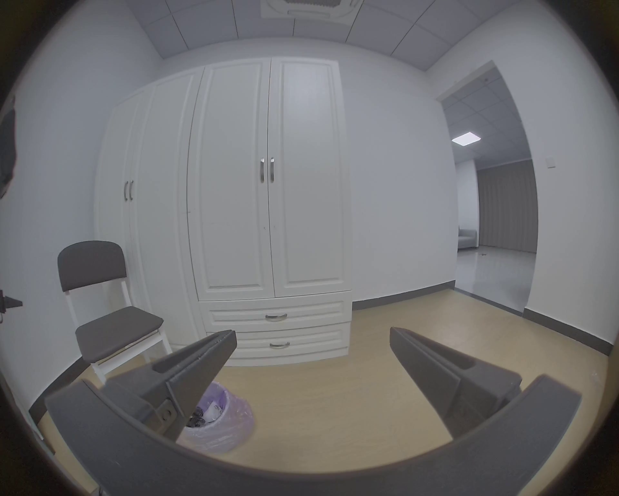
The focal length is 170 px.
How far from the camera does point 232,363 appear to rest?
2.655 feet

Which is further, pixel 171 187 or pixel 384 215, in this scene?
pixel 384 215

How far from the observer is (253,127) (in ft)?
2.193

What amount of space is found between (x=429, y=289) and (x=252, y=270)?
1.887 m

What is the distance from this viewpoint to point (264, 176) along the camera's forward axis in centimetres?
71.4

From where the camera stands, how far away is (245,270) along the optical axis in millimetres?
756

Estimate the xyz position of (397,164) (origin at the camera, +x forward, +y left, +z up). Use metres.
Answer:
(1.379, -0.839, 0.796)

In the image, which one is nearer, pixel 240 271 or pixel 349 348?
pixel 240 271

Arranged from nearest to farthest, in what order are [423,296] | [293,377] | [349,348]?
[293,377] < [349,348] < [423,296]

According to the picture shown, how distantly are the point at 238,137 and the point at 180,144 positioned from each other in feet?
1.017

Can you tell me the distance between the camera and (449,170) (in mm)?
1490

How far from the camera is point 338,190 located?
773 millimetres

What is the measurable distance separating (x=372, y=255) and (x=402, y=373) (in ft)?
3.190

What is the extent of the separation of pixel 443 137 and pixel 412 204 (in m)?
1.059

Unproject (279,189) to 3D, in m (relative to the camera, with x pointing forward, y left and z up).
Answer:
(0.733, 0.139, 0.267)

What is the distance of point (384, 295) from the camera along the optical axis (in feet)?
5.053

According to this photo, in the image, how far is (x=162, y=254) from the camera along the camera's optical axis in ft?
2.211

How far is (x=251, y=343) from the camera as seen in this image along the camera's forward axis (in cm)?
80.2

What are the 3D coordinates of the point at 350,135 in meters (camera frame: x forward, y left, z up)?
(1.267, -0.355, 0.981)

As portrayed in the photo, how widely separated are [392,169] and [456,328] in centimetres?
146.6

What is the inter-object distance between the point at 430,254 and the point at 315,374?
63.73 inches

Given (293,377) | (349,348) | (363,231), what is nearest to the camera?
(293,377)

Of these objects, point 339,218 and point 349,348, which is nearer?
point 339,218
